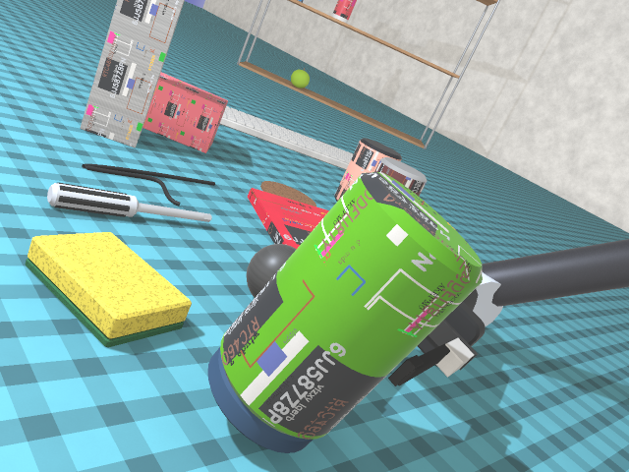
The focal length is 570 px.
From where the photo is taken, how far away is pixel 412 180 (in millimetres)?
706

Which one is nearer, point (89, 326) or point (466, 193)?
point (89, 326)

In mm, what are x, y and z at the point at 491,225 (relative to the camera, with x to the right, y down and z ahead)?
(415, -24, 1328)

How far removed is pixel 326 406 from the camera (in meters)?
0.30

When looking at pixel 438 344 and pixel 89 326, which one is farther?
pixel 438 344

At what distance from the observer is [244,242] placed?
61.2cm

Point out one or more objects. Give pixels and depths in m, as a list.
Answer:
- jar (340, 314): 0.283 m
- box (185, 113): 0.843 m
- sponge (107, 286): 0.379 m

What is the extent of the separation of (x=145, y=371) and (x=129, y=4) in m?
0.50

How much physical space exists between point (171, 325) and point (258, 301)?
0.11 m

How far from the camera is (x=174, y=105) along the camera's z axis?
838mm

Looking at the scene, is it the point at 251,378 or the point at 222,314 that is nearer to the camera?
the point at 251,378

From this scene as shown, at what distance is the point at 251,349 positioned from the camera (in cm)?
30.7

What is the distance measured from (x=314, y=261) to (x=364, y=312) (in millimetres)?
37

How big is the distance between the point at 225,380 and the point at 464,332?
196mm

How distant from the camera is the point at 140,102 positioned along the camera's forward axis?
28.51 inches

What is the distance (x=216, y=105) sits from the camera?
0.84 meters

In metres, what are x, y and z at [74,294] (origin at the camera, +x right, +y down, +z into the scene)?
(-0.159, 0.039, 0.374)

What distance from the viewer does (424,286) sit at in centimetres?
27.4
